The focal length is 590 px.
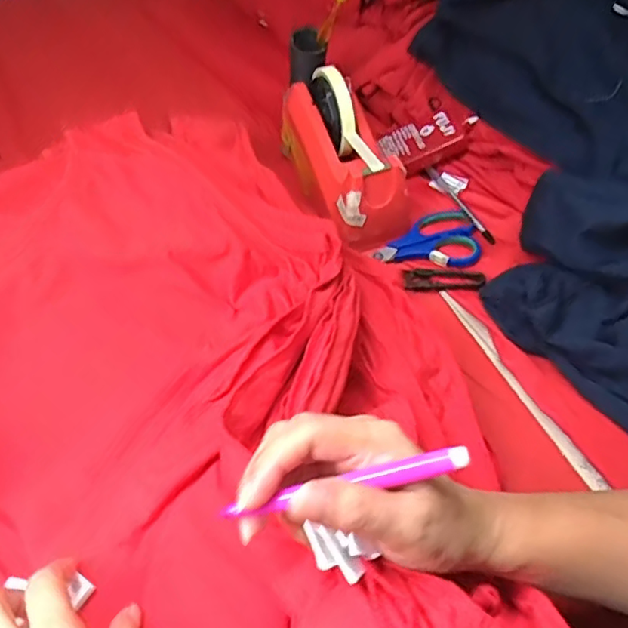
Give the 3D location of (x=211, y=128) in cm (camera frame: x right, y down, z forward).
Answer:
(-10.2, -18.4, 59.0)

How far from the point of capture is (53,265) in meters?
0.471

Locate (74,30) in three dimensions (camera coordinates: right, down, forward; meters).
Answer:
(-0.351, -0.415, 0.869)

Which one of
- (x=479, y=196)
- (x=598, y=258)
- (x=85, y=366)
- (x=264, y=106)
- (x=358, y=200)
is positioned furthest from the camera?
(x=264, y=106)

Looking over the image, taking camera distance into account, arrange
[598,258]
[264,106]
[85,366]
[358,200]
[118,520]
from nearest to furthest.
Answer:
[118,520] → [85,366] → [598,258] → [358,200] → [264,106]

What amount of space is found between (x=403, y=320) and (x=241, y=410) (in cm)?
18.5

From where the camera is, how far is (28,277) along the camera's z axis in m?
0.465

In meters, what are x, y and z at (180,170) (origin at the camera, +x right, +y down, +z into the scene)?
(-0.113, -0.122, 0.504)

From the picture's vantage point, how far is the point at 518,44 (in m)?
0.610

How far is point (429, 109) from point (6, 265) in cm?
47.4

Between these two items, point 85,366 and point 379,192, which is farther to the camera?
point 379,192

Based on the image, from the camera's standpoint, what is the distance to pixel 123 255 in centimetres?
47.6

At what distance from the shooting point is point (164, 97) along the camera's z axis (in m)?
0.788

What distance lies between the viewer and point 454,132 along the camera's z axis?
0.645 m

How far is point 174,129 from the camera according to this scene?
602mm

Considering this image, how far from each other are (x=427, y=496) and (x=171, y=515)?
0.182 metres

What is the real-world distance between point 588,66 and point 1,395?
0.649 metres

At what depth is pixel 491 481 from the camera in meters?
0.414

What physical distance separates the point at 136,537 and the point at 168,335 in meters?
0.156

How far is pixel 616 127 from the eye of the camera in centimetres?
55.0

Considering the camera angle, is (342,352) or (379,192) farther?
(379,192)

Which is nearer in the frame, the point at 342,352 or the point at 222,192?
the point at 342,352

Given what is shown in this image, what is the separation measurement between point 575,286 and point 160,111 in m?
0.548
